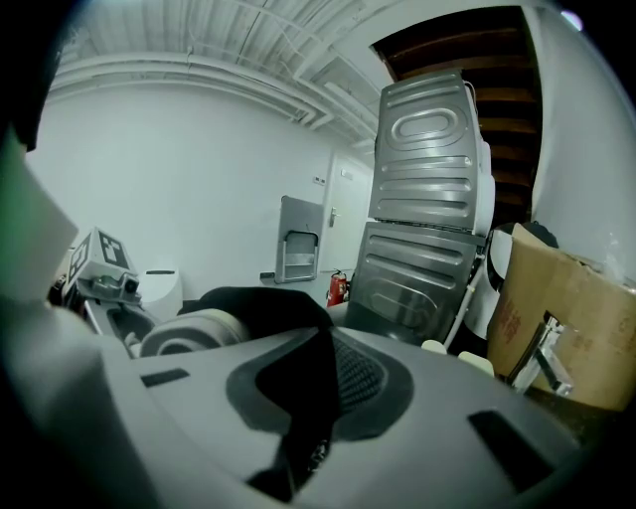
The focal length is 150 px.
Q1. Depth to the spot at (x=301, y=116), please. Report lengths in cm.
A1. About 160.4 centimetres.

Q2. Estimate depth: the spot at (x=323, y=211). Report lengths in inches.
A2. About 82.5 inches.

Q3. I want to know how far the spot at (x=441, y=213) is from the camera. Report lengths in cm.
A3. About 46.6 centimetres.

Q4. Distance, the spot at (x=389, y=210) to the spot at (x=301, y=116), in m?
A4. About 1.991 metres.

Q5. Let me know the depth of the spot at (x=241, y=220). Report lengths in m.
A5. About 1.619 metres.

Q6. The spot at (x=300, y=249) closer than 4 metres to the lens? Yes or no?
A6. Yes.

